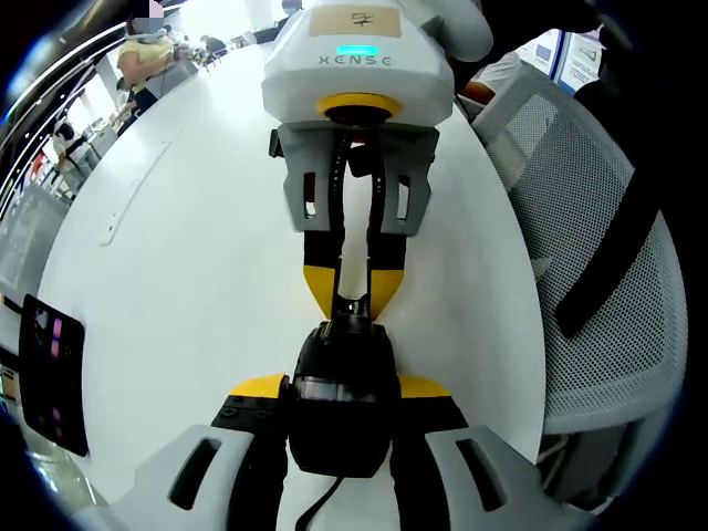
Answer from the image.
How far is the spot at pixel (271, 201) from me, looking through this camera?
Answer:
Around 240 millimetres.
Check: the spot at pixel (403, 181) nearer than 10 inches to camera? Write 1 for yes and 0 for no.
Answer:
1
